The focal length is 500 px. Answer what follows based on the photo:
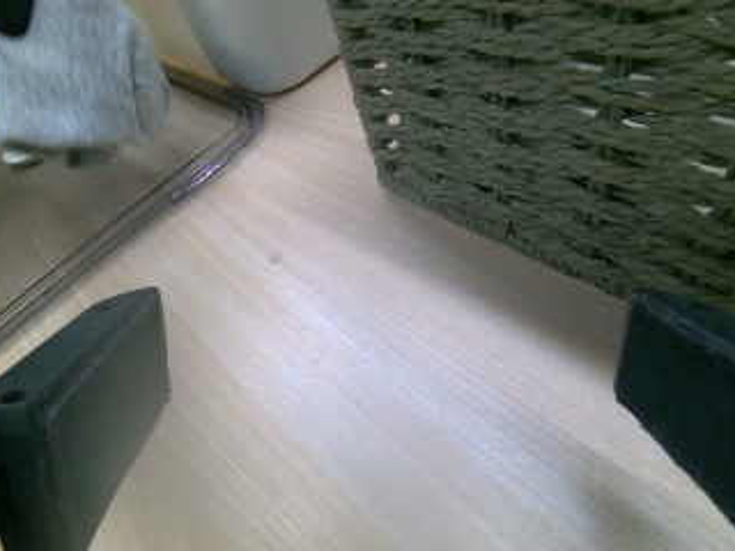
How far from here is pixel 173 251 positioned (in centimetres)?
21.6

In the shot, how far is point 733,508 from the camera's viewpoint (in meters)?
0.072

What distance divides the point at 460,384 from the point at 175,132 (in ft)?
0.728

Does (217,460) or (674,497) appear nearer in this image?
(674,497)

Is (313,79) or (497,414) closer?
(497,414)

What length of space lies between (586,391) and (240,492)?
10.0 cm

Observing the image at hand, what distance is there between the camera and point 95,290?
0.702 ft

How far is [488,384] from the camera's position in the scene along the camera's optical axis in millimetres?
143

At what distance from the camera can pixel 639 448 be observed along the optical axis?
0.123 meters

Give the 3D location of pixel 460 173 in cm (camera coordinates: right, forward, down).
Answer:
(3.0, 16.2, -3.3)

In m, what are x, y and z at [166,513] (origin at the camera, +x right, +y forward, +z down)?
(-0.059, 0.143, 0.070)

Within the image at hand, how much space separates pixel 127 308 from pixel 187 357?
0.343ft

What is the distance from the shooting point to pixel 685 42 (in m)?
0.091

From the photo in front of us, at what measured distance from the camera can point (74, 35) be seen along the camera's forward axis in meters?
0.189

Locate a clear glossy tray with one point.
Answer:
[106,235]

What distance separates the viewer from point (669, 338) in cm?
8.0

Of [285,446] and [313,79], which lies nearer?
[285,446]
